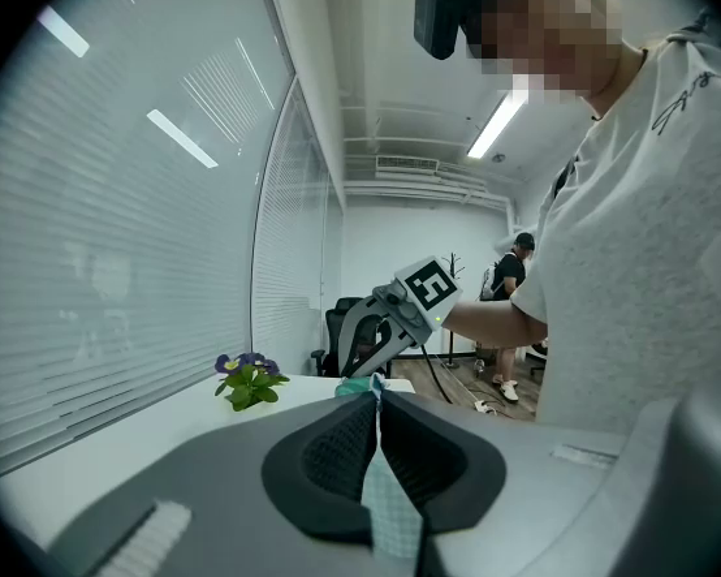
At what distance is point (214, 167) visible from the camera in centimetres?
48.9

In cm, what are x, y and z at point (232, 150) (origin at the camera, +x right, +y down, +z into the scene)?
(-45.6, -48.0, 54.8)

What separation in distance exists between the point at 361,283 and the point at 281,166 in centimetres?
209.9

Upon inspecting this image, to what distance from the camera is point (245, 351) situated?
27.74 inches

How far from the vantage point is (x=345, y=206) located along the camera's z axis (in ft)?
9.59

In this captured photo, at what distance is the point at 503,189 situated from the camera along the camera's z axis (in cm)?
265.4

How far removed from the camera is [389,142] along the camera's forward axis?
2427 millimetres

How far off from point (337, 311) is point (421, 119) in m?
2.54

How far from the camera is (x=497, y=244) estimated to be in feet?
9.28

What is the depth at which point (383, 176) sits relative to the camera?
2520 millimetres

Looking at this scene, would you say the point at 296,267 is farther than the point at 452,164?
No

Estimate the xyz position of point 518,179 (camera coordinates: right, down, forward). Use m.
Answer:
(2.592, -1.872, 2.438)

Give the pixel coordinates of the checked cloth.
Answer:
(388, 511)

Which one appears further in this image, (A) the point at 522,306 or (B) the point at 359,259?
(B) the point at 359,259

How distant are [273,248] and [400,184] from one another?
231.4 cm

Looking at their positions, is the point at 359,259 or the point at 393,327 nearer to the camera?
the point at 393,327

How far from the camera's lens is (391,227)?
299.9 centimetres

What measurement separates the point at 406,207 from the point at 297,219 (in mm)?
2336
